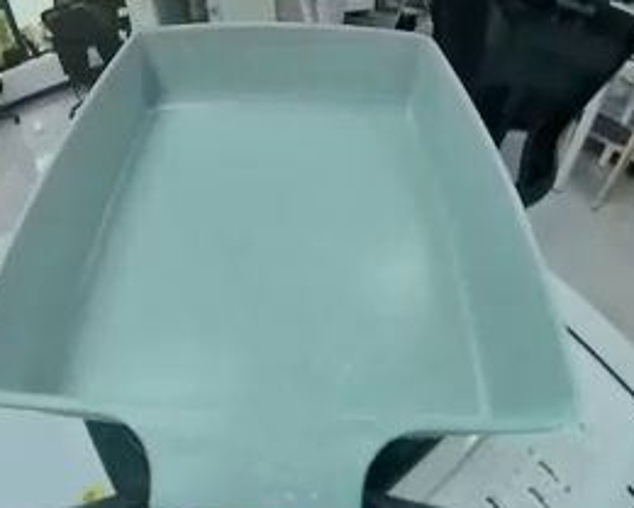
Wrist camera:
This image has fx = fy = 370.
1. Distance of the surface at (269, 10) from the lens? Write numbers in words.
One thousand three hundred twenty-seven millimetres
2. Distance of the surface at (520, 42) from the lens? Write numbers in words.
Eight hundred forty-one millimetres
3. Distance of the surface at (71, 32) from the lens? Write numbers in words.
Two thousand one hundred sixty-five millimetres
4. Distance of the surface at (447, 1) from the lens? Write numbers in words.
Eight hundred two millimetres
